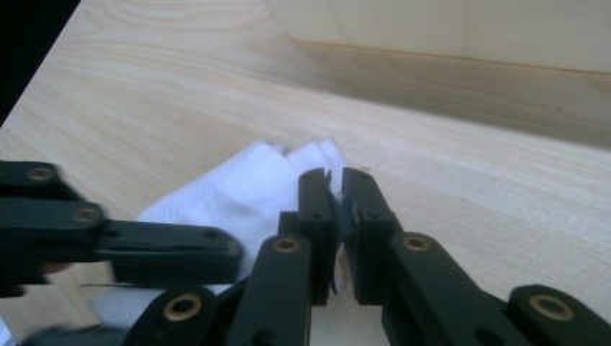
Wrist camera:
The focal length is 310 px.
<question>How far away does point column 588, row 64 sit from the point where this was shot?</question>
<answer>113mm, roughly.</answer>
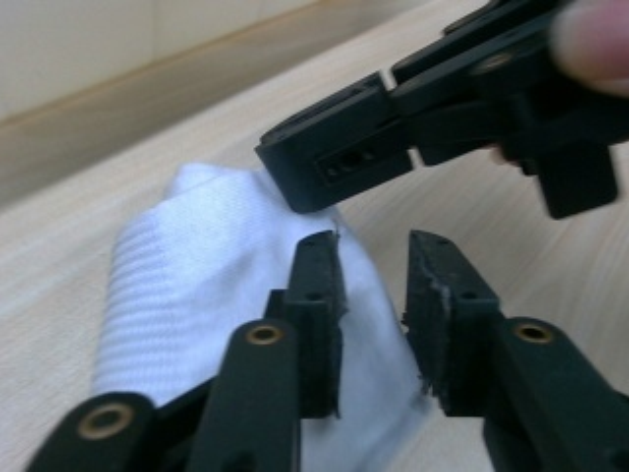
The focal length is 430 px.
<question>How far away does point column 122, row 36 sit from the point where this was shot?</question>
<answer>155mm, roughly.</answer>
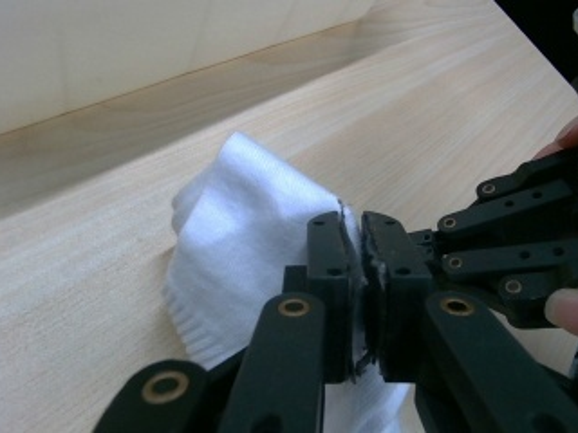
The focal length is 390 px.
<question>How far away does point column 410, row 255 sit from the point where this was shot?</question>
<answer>81mm, roughly.</answer>
